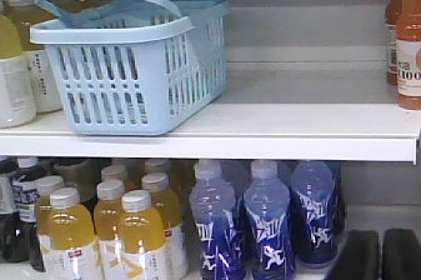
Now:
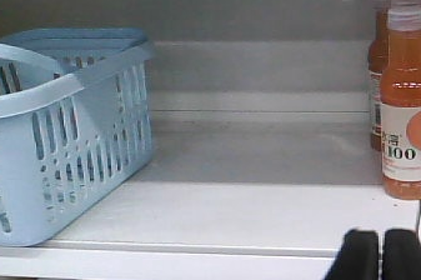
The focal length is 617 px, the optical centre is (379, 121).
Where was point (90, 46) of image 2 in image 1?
[185, 6]
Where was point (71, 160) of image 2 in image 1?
[183, 79]
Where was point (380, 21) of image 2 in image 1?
out of view
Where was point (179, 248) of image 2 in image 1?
[260, 135]
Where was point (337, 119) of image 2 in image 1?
[360, 66]
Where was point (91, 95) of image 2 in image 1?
[195, 35]
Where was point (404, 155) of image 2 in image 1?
[413, 77]
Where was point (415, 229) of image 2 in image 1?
out of view
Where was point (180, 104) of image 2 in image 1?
[238, 56]
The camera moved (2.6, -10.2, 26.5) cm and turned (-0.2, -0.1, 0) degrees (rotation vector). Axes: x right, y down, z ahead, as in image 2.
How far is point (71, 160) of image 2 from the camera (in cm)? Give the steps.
In image 1: (183, 79)
Lens distortion: small
With the camera's turn undone = (183, 79) rotated by (0.2, 0.1, 0) degrees = (184, 77)
Disparity in x = 184 − 71 = 113 px
Pixels from centre = 184 − 379 = -195 px
Depth = (focal length × move right − pixels from centre × move ahead) ÷ disparity = (617 × 2.6 − (-195) × 26.5) ÷ 113 = (1604.2 − (-5167.5)) ÷ 113 = 6771.7 ÷ 113 = 59.9 cm
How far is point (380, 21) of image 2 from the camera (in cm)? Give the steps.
In image 1: out of view, so can't triangulate
Estimated depth ≈ 73.2 cm
